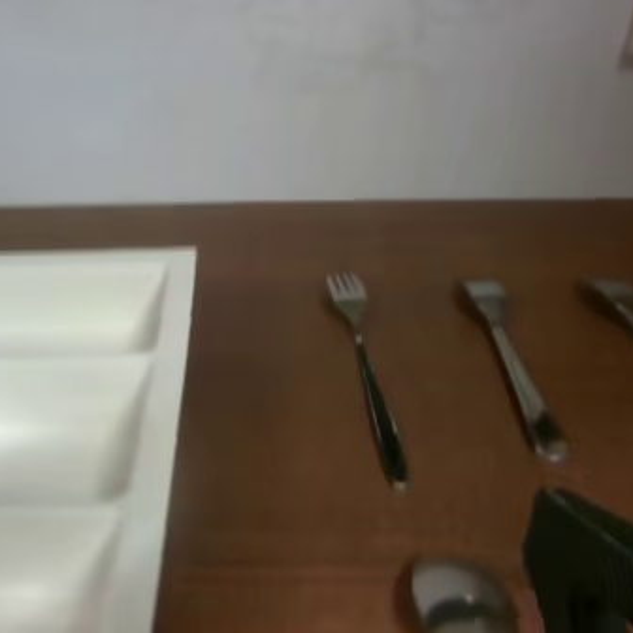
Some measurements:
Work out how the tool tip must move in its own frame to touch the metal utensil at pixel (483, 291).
right 0.191m, down 0.120m, forward 0.350m

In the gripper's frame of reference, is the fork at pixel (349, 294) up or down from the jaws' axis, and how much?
down 0.126m

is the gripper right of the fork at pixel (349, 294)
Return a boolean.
false

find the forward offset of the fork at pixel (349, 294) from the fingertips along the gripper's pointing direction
0.355m

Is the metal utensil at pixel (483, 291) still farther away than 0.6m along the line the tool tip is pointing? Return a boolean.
false

